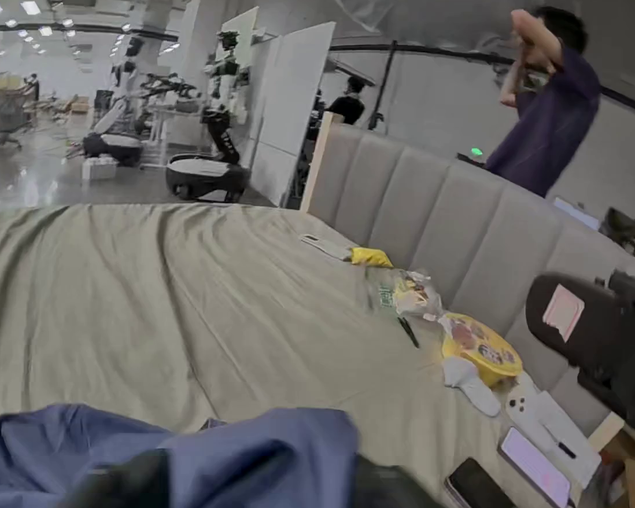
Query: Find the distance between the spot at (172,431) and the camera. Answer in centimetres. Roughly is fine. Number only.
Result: 27
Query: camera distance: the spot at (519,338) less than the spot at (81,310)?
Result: Nope.
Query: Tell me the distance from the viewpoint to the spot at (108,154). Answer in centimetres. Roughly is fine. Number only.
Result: 307
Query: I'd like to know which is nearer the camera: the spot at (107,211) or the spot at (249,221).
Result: spot at (107,211)
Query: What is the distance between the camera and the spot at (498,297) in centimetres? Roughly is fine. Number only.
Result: 71
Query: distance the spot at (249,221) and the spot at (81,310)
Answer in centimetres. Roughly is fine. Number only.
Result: 62
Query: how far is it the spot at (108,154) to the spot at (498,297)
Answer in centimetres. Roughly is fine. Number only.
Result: 378
